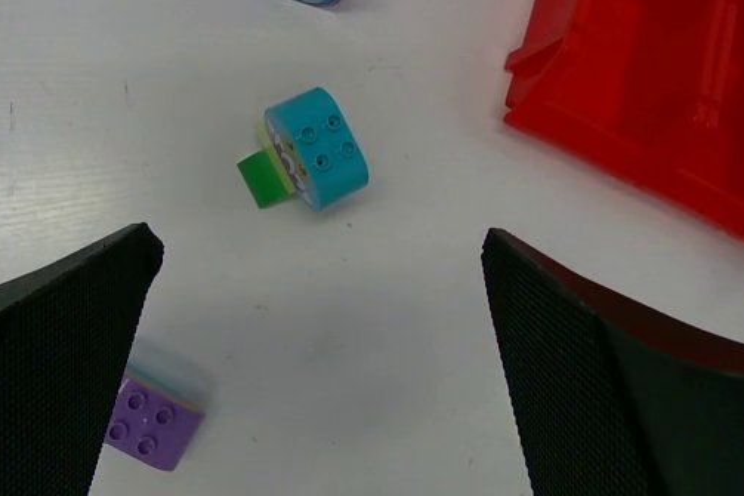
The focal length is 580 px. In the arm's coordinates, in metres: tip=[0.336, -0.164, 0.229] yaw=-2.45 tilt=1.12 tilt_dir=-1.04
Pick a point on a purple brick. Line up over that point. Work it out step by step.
Purple brick: pixel (156, 419)
Where the gripper would land: (215, 268)
Error right in the image: about -0.030 m
Error up in the image: about -0.078 m
Image right, in the arm's axes = (cos(yaw), sin(yaw)) = (cos(-2.45), sin(-2.45)) = (-0.770, -0.638)
Image up, in the arm's axes = (-sin(yaw), cos(yaw)) = (0.638, -0.770)
Move = error right * image right + error up * image up = -0.030 * (-0.770, -0.638) + (-0.078) * (0.638, -0.770) = (-0.027, 0.079) m
Target = tip + move = (0.336, -0.164) + (-0.027, 0.079) = (0.309, -0.085) m
Length of the move = sqrt((-0.027)^2 + 0.079^2) = 0.083 m
Already lined up (within 0.02 m)? 0.083 >= 0.02, so no
